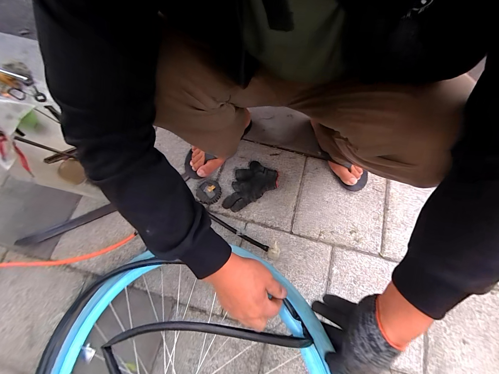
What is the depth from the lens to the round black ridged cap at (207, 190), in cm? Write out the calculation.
Opposite edges: (195, 192), (221, 192)
Actual size parallel to the image plane ≈ 7.6 cm
Size in pixels = 221 − 195 = 26 px
Focal length ≈ 220 px
Depth = focal length × actual size ÷ size in pixels = 220 × 7.6 ÷ 26 = 64.3 cm
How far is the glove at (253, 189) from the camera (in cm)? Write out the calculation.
Opposite edges: (222, 205), (278, 172)
Actual size parallel to the image plane ≈ 19.2 cm
Size in pixels = √((278 − 222)² + (205 − 172)²) = 65 px
Depth = focal length × actual size ÷ size in pixels = 220 × 19.2 ÷ 65 = 65.0 cm
